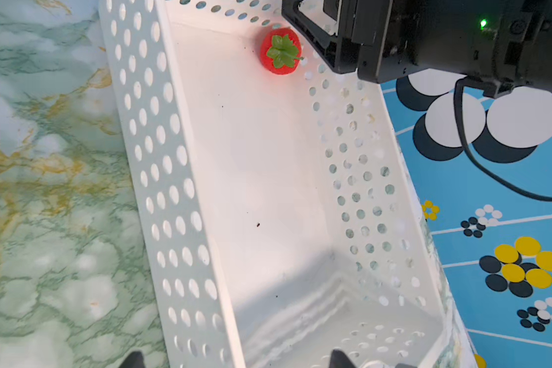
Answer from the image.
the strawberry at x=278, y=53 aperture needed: 3.9 cm
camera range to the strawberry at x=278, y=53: 30.5 cm
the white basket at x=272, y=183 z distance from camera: 29.3 cm
